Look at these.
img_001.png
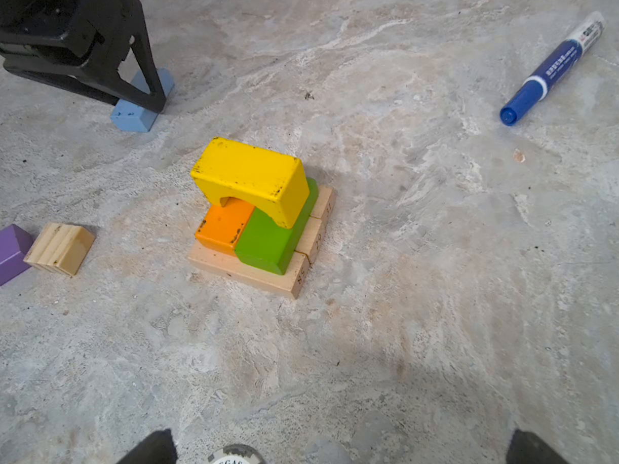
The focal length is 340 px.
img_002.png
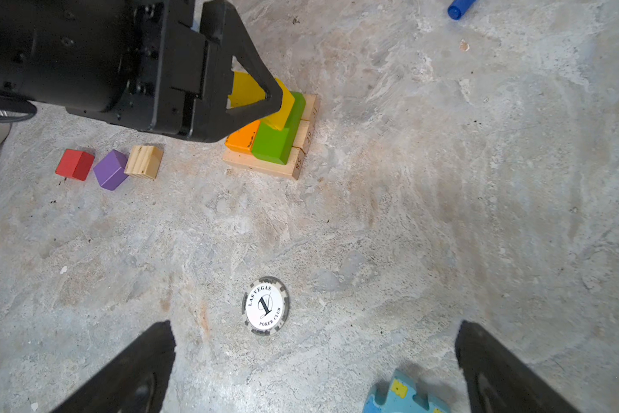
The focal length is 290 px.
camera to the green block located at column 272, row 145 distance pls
10 in
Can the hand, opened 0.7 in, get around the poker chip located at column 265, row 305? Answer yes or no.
No
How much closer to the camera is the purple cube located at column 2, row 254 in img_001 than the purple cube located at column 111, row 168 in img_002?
3 in
